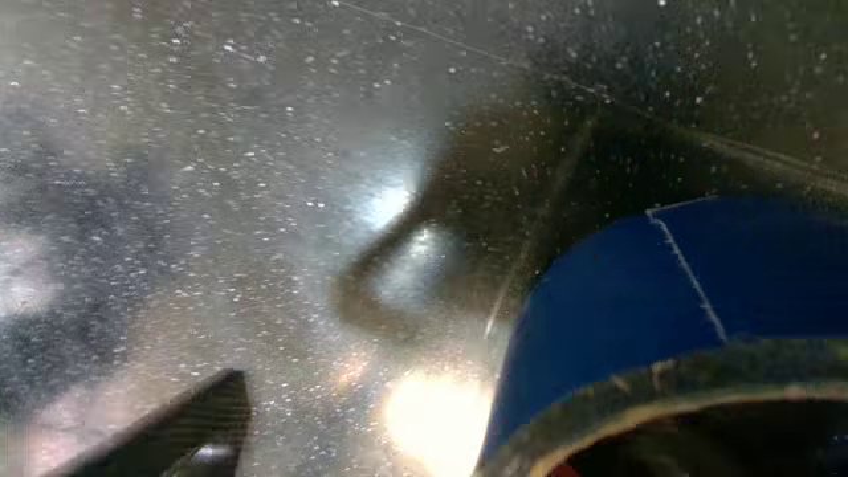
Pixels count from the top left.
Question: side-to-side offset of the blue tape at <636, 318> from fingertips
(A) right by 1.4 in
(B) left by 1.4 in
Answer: A

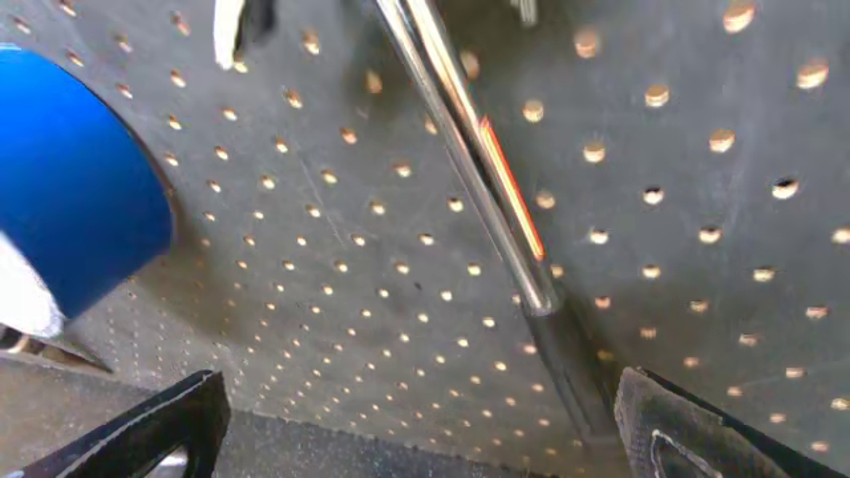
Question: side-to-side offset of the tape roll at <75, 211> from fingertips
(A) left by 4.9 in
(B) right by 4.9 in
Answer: A

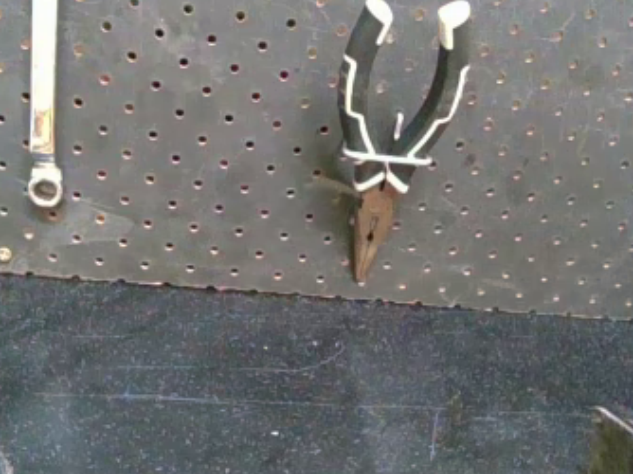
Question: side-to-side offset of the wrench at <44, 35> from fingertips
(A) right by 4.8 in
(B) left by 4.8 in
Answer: B

